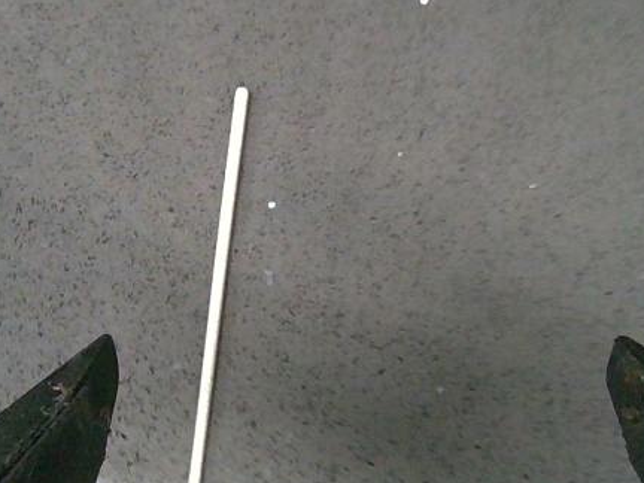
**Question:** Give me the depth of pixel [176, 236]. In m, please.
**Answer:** Close to 0.295 meters.

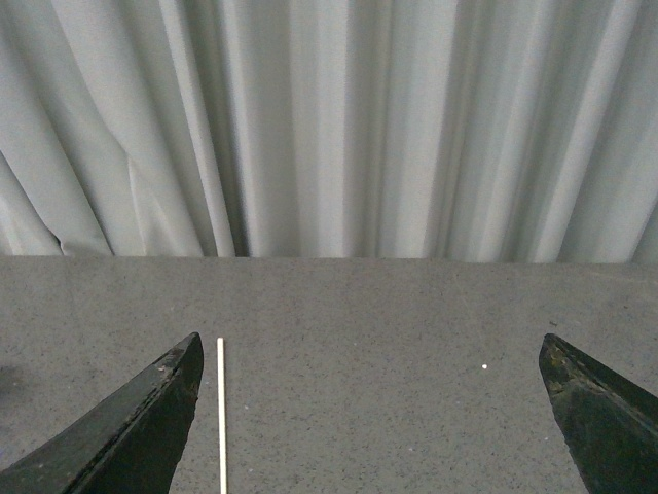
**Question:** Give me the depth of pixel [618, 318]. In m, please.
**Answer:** Close to 0.544 meters.

